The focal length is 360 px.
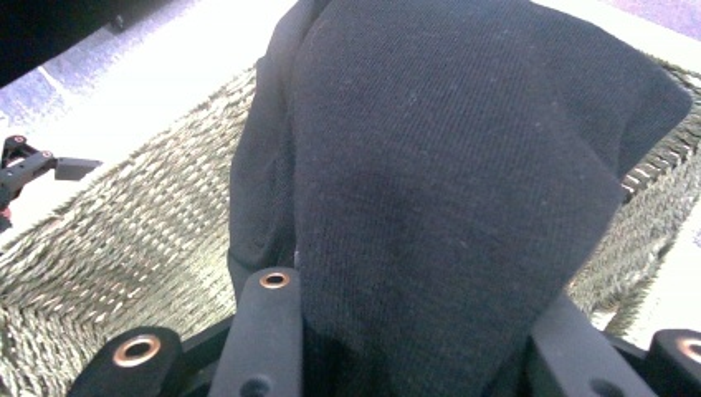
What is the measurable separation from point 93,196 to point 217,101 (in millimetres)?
91

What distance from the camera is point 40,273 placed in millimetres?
208

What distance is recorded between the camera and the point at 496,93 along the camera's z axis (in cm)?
6.7

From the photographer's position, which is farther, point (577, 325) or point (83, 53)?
point (83, 53)

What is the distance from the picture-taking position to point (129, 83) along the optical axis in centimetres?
41.1

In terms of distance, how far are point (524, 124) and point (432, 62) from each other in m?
0.022

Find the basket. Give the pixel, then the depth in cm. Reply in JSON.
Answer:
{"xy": [124, 240], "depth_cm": 24.2}

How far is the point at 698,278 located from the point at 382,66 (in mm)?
337

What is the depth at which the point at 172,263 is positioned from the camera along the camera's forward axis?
29.5 centimetres

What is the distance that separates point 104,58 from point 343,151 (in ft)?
5.678

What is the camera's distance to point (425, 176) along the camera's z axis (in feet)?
0.207

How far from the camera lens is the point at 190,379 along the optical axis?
0.066m

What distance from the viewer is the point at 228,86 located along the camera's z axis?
9.19 inches

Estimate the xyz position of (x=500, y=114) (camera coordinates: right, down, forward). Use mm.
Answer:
(27, -15, 65)

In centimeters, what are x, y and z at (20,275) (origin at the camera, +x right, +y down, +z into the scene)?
(-18.4, 4.3, 20.0)

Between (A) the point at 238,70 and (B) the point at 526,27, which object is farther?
(A) the point at 238,70

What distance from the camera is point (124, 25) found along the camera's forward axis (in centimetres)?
149.1

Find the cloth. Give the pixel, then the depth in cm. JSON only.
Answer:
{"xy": [447, 191], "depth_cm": 6.2}

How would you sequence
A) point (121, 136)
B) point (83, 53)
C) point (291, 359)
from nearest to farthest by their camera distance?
point (291, 359)
point (121, 136)
point (83, 53)
